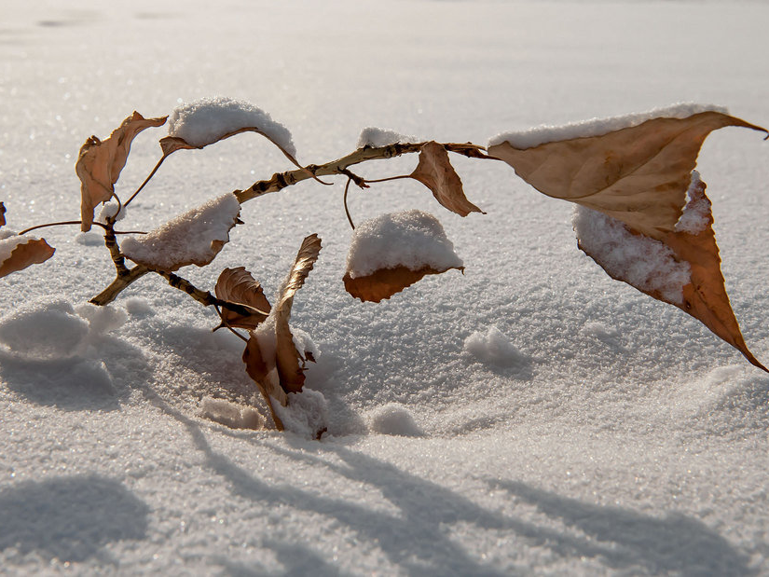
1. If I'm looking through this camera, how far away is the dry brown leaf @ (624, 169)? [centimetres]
26.7 cm.
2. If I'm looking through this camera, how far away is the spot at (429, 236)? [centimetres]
28.3 cm.
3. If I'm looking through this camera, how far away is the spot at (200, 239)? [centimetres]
28.7 cm.
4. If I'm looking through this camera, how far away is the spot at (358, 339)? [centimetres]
36.0 cm.
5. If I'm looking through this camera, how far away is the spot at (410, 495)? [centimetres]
25.7 cm.
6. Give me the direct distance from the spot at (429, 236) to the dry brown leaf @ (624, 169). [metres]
0.054 m.
